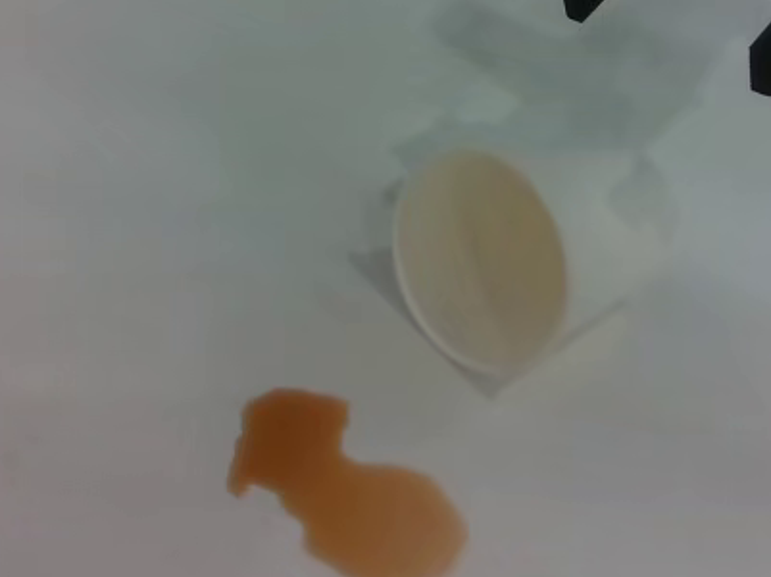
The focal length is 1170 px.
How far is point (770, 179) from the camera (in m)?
0.529
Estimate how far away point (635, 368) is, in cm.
40.4
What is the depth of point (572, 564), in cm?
33.1
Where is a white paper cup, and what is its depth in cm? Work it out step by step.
Location: (516, 249)
Opposite edges: (463, 150), (581, 328)
Size in pixels = √((581 - 463)² + (328 - 150)²) = 214 px
Real size ≈ 7.8 cm
Depth = focal length × real size / size in pixels = 1170 × 7.8 / 214 = 42.6 cm
